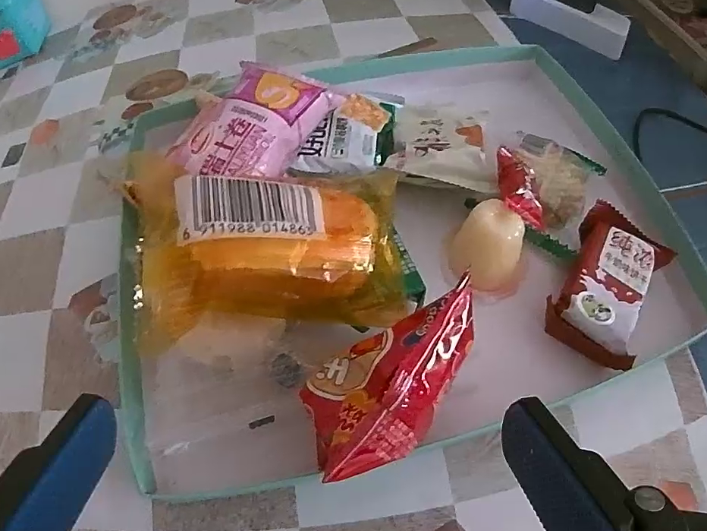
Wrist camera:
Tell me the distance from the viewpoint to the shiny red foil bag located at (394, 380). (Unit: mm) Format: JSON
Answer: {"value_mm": 132}
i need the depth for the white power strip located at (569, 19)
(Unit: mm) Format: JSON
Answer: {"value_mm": 328}
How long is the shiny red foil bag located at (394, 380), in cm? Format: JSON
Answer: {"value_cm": 5.8}
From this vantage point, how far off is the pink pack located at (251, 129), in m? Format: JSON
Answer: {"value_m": 0.210}
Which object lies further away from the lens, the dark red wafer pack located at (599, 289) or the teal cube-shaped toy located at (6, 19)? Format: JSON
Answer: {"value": "teal cube-shaped toy"}
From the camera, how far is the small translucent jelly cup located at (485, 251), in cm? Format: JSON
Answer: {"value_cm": 20.2}
